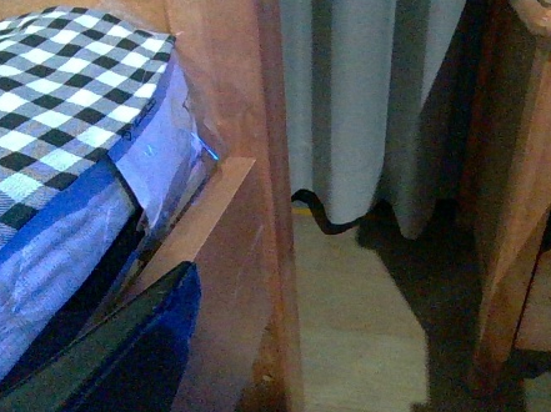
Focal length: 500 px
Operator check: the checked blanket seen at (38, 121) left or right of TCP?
Left, I think.
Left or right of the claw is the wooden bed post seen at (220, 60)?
Left for the wooden bed post seen at (220, 60).
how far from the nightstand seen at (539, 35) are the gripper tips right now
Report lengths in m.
I estimate 0.336 m.
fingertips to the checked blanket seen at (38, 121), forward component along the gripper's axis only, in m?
0.128 m ahead.
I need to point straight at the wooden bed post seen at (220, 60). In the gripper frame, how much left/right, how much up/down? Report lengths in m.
Go 0.094 m to the left and 0.027 m down.
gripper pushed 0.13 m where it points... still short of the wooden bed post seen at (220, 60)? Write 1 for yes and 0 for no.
1
